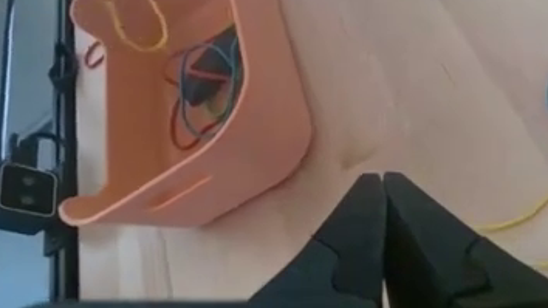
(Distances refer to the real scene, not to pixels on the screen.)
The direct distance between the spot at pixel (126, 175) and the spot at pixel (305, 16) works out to 16.0 cm.
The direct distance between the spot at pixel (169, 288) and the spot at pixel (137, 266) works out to 4.0 cm.
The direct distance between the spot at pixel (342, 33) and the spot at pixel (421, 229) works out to 25.8 cm.
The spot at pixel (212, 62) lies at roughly 35.1 cm from the camera.
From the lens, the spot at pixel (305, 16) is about 34.5 cm away.
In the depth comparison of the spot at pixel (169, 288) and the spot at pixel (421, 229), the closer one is the spot at pixel (421, 229).
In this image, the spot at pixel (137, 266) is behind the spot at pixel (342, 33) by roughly 4.8 cm.
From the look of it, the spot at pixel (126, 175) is 34.2 cm from the camera.
